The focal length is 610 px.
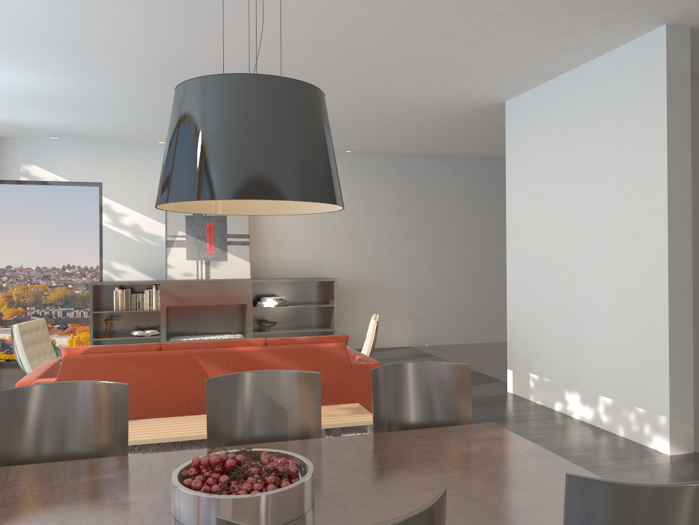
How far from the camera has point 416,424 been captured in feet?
9.08

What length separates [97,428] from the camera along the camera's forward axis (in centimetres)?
239

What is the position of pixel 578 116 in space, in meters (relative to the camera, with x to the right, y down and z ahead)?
(2.04, -1.25, 5.39)

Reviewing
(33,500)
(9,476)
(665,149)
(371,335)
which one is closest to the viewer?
(33,500)

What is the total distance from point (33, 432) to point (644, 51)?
4735mm

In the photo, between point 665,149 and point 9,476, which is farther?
point 665,149

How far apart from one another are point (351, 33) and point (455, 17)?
79cm

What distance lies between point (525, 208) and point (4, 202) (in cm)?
698

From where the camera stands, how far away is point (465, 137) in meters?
8.53

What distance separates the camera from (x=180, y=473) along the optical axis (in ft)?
6.05

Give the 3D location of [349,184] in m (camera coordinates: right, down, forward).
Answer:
(-0.01, -1.17, 9.73)

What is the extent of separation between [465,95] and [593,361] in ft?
9.68

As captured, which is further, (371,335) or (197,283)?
(197,283)

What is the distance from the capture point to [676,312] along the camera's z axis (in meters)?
4.44

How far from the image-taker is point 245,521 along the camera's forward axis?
5.36ft

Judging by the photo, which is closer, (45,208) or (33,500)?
(33,500)

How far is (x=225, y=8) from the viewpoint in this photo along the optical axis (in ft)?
13.4

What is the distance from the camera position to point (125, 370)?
13.9 ft

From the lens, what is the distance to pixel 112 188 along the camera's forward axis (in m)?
8.74

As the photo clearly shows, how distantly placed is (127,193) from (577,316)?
21.1 ft

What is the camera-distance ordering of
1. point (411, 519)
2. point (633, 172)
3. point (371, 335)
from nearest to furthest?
1. point (411, 519)
2. point (633, 172)
3. point (371, 335)

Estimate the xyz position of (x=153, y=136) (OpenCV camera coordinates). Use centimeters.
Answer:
(-268, -165, 830)

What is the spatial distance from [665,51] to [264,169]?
4018 mm
